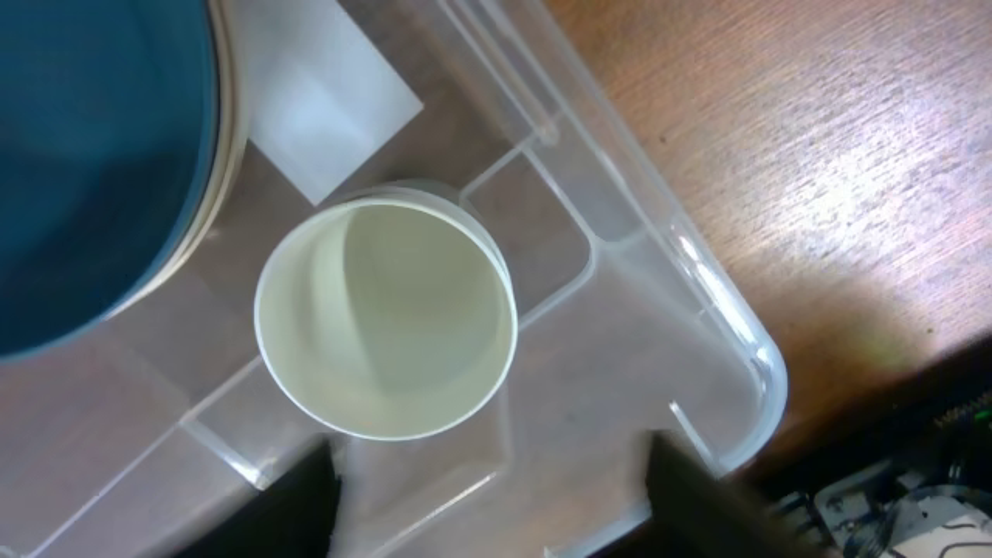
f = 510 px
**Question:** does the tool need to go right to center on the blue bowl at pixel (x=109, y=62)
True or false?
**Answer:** False.

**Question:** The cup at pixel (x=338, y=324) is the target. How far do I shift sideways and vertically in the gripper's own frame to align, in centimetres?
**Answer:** Left: 5.8 centimetres, down: 2.5 centimetres.

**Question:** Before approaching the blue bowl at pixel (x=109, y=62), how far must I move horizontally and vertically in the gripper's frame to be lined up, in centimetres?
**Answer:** Left: 15.7 centimetres, up: 6.2 centimetres.

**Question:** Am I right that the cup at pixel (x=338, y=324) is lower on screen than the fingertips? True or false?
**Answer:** False.

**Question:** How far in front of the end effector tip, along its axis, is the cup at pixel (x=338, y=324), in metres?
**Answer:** 0.089 metres.

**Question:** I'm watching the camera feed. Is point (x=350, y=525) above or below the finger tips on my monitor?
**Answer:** Below.

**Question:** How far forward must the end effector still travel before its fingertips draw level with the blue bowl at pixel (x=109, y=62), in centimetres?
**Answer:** 14.9 centimetres.

